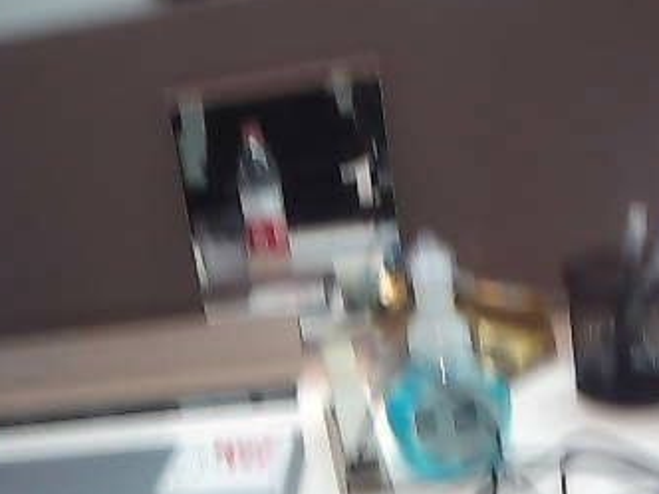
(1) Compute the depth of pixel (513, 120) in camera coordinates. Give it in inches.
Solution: 32.8 in
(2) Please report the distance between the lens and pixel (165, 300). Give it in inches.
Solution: 35.6 in
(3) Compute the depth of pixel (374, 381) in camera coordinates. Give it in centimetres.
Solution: 72.2 cm
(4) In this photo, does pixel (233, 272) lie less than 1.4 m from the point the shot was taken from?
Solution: yes
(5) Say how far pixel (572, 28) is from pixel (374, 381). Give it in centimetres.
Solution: 35.1 cm
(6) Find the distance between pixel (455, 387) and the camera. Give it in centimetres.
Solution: 62.8 cm
